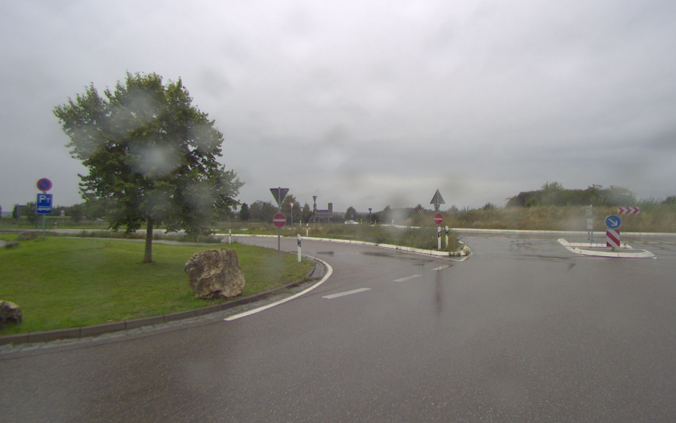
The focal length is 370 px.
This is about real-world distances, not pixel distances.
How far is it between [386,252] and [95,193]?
54.1 ft

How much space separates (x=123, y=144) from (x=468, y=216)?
3568cm

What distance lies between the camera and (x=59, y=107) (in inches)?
418

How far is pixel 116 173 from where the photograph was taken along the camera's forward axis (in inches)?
458

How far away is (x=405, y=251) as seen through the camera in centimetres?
2103

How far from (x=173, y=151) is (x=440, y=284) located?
14644 mm

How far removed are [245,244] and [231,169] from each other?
12.7 m

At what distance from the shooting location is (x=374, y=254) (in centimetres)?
2356

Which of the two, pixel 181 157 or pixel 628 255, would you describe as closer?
pixel 181 157

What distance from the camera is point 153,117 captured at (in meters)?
10.4

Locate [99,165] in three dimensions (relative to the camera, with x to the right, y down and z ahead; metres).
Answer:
(-6.50, -1.18, 10.23)

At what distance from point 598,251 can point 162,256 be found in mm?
18234

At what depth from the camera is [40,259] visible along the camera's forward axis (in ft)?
34.6

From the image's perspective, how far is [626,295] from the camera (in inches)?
292

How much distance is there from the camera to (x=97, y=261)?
37.1 ft

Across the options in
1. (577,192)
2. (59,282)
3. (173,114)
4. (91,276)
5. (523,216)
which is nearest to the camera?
(59,282)

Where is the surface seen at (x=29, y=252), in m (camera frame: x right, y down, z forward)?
(-9.06, 1.16, 11.07)

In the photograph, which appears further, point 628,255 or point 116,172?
point 628,255

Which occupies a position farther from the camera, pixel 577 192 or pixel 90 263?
pixel 577 192

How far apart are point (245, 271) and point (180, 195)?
139 inches

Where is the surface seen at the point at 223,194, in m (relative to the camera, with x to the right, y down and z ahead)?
(-3.94, -0.57, 12.87)

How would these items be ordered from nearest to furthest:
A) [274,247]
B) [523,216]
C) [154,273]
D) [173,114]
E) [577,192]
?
[154,273] < [173,114] < [274,247] < [523,216] < [577,192]

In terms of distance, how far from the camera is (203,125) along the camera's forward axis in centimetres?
1148
